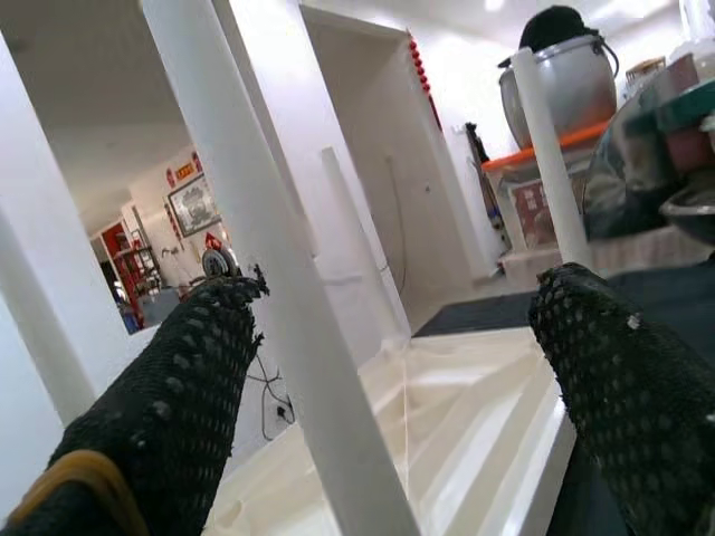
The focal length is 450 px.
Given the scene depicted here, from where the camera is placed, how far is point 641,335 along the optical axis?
0.07 meters

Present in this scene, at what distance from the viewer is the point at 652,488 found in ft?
0.21

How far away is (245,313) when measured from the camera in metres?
0.09

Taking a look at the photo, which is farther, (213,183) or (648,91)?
(648,91)

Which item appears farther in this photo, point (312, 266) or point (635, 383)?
point (312, 266)

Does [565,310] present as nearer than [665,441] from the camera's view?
No

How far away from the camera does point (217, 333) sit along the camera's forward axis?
0.08 metres

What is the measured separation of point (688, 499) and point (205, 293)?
81mm

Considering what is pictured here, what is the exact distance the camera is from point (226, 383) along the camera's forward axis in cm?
7.6

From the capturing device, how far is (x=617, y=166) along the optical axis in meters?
0.99

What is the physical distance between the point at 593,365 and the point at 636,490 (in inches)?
0.74

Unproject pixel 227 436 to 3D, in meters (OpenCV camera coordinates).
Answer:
(-0.022, 0.029, 0.076)

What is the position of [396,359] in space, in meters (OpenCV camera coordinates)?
(0.058, 0.146, 0.676)

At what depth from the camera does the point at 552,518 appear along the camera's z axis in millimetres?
330

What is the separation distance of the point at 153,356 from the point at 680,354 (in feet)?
0.26

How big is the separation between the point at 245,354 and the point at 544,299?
61 millimetres

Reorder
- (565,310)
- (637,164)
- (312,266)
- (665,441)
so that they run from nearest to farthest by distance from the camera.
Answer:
(665,441)
(565,310)
(312,266)
(637,164)

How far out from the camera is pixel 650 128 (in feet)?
3.31

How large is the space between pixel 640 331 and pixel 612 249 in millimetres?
1073

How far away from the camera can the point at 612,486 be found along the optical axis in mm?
74

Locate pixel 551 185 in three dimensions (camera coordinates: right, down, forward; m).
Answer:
(0.246, -0.096, 0.569)

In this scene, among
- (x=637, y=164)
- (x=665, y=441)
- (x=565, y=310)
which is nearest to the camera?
(x=665, y=441)

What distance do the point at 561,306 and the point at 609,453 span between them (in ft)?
0.09
